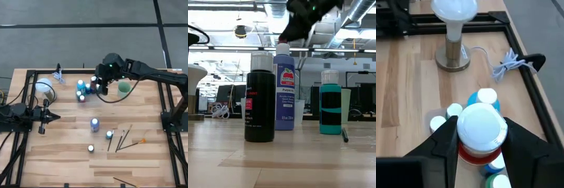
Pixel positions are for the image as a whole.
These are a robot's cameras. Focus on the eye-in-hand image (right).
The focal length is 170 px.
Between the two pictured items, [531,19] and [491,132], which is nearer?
[491,132]

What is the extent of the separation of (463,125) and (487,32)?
0.516 m

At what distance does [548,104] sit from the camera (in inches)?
16.52

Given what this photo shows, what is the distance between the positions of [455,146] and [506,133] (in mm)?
27

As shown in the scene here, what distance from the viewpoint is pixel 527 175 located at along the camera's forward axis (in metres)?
0.067

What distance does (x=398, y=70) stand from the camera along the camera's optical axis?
0.438 metres

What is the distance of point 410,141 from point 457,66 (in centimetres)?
21.7

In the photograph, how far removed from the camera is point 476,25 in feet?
1.784

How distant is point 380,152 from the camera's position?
330 millimetres

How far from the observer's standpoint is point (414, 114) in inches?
14.98

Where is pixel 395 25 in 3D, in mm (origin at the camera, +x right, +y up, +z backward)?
(-214, 196, -481)

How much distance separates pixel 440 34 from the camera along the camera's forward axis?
525 mm

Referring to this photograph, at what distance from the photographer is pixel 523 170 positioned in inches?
2.76

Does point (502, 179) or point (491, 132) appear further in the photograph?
point (502, 179)

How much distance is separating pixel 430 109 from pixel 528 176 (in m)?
0.343

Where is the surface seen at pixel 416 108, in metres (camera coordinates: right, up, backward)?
(-0.124, -0.034, -0.387)

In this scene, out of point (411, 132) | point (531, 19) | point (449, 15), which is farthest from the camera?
point (531, 19)
